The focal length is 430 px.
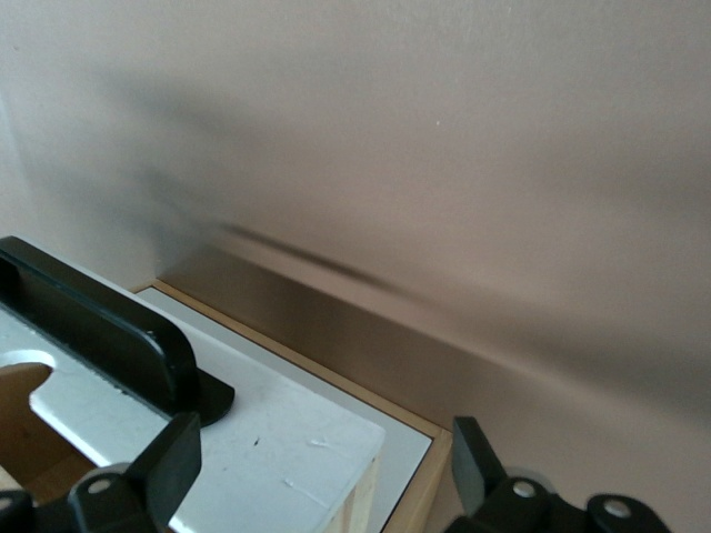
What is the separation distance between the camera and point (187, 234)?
0.40 meters

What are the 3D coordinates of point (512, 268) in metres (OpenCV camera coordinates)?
(0.089, 0.000, 0.249)

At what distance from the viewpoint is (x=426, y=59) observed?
23.0cm

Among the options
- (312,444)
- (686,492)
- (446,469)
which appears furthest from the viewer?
(446,469)

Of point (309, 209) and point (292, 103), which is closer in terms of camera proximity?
point (292, 103)

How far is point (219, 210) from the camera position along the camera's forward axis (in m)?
0.36

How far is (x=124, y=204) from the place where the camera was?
17.08 inches

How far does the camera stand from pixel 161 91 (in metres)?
0.34

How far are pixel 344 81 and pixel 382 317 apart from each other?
0.525ft

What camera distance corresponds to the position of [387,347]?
0.32 meters

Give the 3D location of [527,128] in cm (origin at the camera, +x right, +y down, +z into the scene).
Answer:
(8.6, -7.1, 21.7)

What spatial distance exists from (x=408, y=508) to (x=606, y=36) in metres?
0.28

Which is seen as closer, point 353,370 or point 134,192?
point 353,370

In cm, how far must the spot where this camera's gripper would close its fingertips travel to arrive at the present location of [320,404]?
4.0

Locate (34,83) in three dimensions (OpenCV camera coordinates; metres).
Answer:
(-0.331, -0.189, 0.436)

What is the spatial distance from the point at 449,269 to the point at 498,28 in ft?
0.44

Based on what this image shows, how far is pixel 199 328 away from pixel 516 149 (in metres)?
0.31

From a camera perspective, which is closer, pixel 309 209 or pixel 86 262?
pixel 309 209

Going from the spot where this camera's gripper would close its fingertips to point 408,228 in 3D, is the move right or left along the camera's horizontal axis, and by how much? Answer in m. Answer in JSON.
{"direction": "right", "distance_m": 0.043}

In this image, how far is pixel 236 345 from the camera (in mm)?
382

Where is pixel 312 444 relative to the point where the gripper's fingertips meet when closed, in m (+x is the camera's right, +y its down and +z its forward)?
(-0.009, 0.016, 0.020)

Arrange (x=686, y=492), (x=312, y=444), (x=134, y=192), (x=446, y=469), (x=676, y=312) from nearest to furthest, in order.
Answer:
1. (x=312, y=444)
2. (x=676, y=312)
3. (x=686, y=492)
4. (x=446, y=469)
5. (x=134, y=192)

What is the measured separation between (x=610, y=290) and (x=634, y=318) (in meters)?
0.02

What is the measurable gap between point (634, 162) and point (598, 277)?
0.06m

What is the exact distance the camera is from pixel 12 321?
0.23 meters

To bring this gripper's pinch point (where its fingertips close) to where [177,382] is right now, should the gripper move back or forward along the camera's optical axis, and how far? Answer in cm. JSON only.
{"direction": "forward", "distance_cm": 2.1}

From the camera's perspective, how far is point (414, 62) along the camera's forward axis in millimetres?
233
